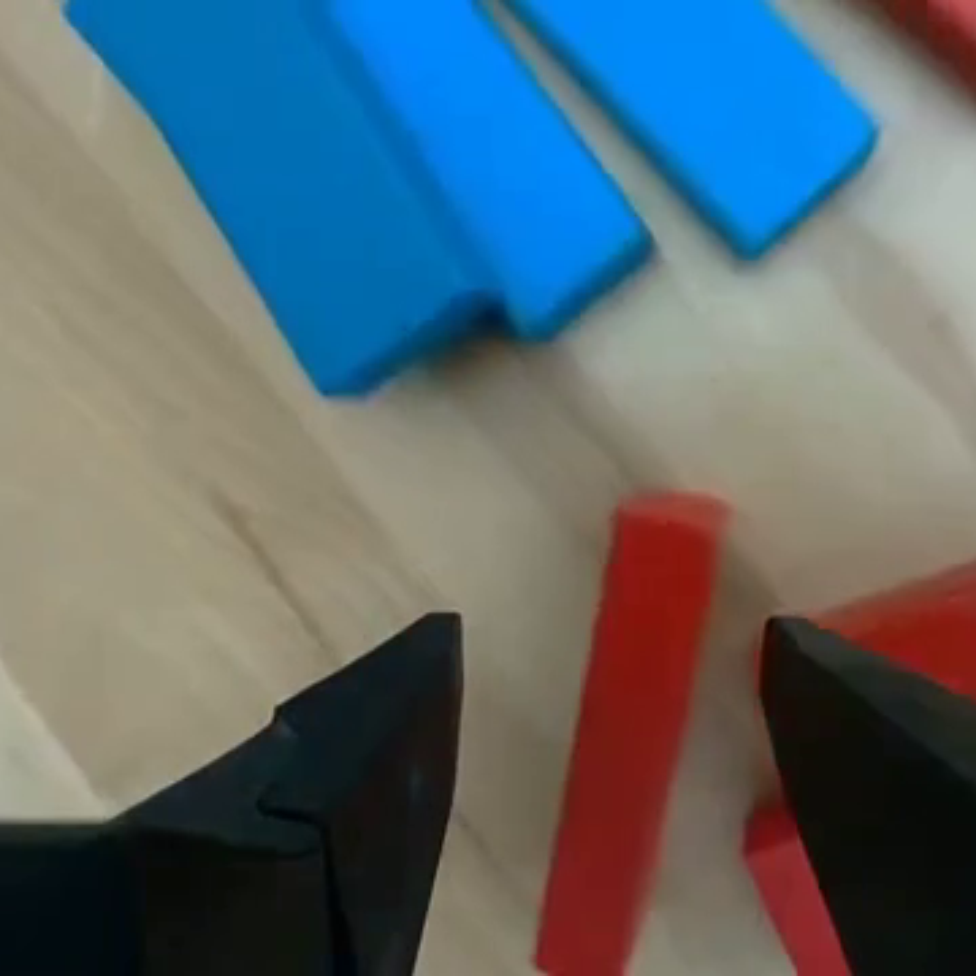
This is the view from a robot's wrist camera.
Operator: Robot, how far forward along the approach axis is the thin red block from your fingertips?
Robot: ~1.4 centimeters
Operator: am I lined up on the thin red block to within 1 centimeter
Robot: No
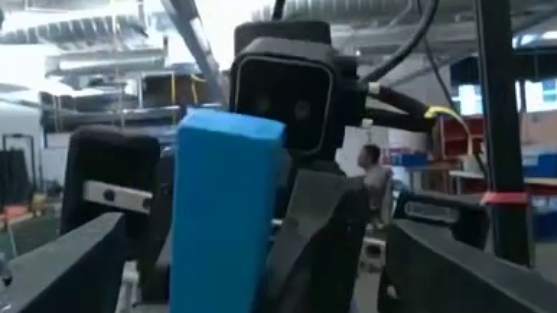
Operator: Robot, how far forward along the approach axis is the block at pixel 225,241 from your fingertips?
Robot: ~0.8 centimeters
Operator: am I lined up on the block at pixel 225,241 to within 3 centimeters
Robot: Yes
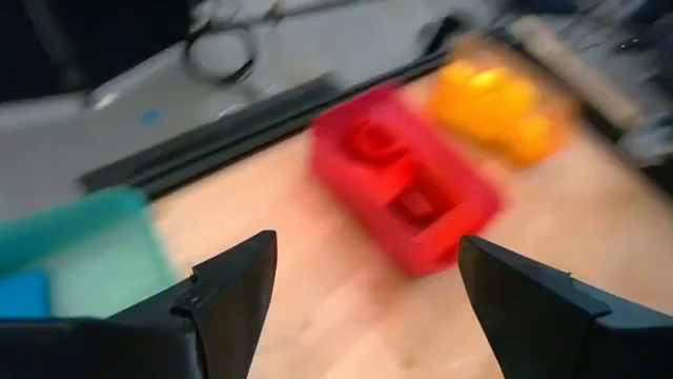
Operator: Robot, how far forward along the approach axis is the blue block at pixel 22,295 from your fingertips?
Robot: ~10.0 centimeters
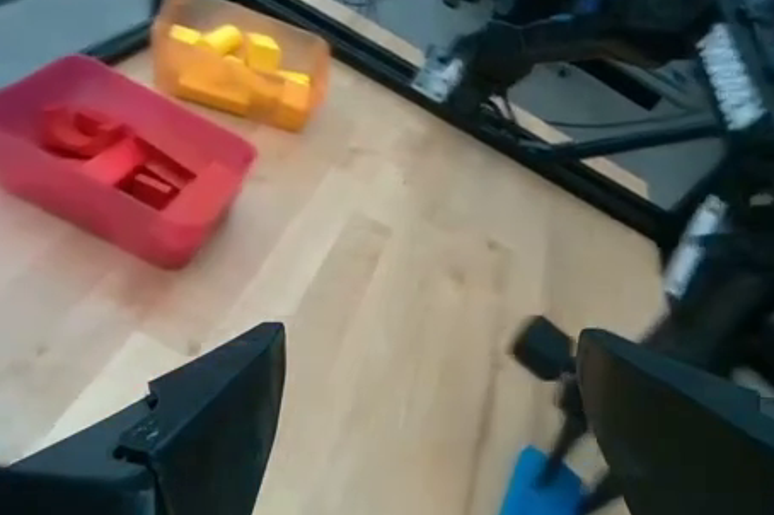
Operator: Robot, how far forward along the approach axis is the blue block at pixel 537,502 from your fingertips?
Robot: ~22.5 centimeters
